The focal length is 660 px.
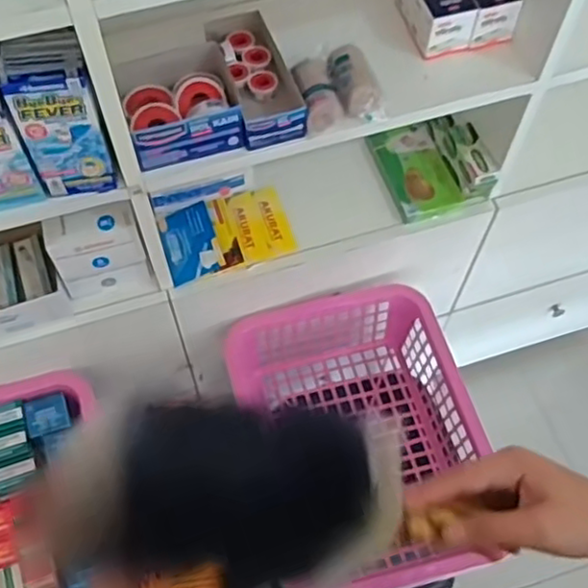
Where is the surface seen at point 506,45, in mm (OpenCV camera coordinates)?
(253, -297, 819)

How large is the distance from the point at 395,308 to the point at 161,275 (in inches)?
14.36

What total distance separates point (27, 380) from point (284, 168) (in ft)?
1.593

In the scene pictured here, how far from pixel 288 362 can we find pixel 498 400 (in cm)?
67.0

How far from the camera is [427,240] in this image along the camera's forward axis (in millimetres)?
1046

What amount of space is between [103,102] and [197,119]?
0.109m

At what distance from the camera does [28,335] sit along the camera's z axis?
84.7 cm

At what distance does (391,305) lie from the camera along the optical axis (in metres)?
1.009

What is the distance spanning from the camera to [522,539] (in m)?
0.383

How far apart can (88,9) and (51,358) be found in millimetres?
533

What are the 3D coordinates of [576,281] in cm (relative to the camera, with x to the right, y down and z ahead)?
(54.7, -2.2, 131.4)

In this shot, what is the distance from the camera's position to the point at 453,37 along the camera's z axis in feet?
2.604

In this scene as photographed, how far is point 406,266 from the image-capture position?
1.082 meters

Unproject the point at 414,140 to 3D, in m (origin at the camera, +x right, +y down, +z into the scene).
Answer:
(0.177, -0.228, 1.008)

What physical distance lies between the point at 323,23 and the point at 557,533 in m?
0.706

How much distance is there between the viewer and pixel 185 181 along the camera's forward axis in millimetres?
918

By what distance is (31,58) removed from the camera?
613mm

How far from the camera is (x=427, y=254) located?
106.1 cm
